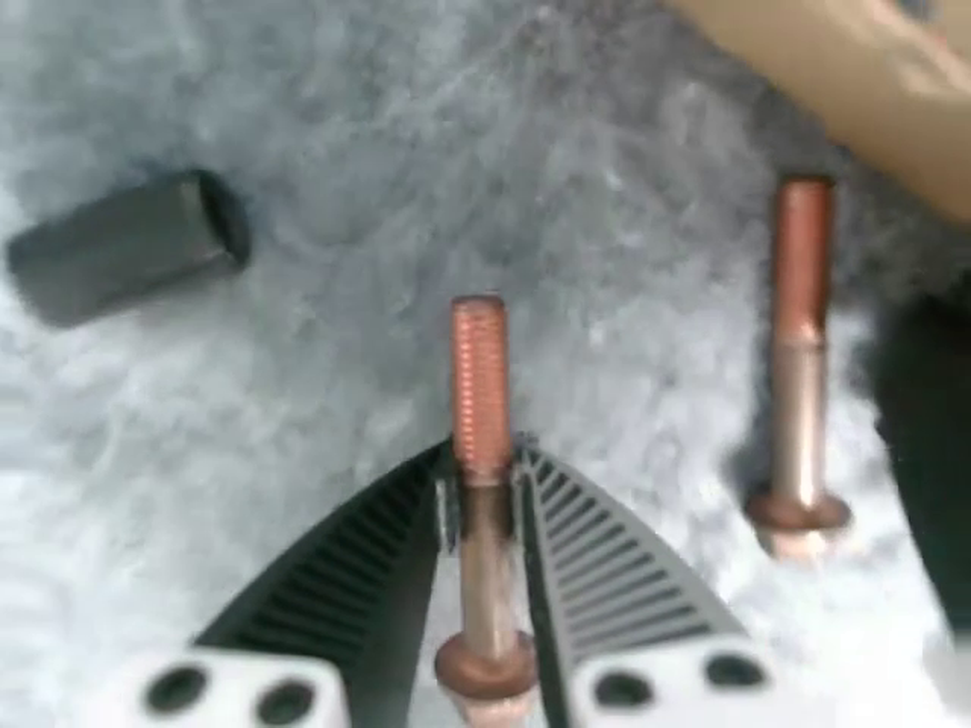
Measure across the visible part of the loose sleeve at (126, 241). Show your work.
Actual size ≈ 1.7 cm
Opposite edges: (110, 193), (146, 299)
Size in the image = √((146 − 110)² + (299 − 193)²) = 112 px
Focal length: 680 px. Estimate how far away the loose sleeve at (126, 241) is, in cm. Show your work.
Distance = focal length × actual size ÷ size in the image = 680 × 1.7 ÷ 112 = 10.3 cm
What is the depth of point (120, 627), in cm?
14.3
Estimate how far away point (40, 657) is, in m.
0.14
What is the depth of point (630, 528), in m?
0.10
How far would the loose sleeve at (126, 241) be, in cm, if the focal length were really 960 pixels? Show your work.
Distance = focal length × actual size ÷ size in the image = 960 × 1.7 ÷ 112 = 14.6 cm
